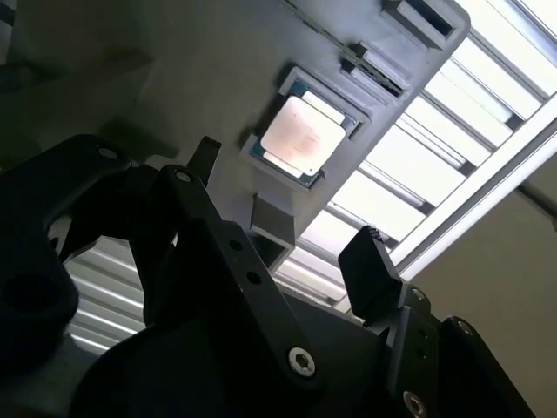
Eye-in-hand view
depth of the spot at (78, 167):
9 centimetres.
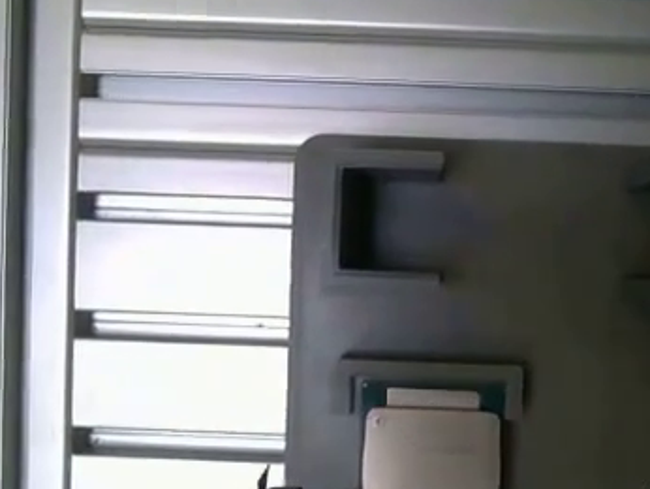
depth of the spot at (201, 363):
26 centimetres.
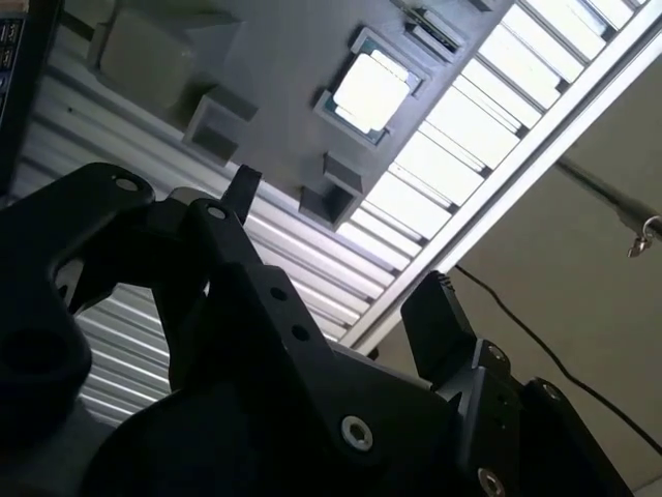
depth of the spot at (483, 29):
27 centimetres.
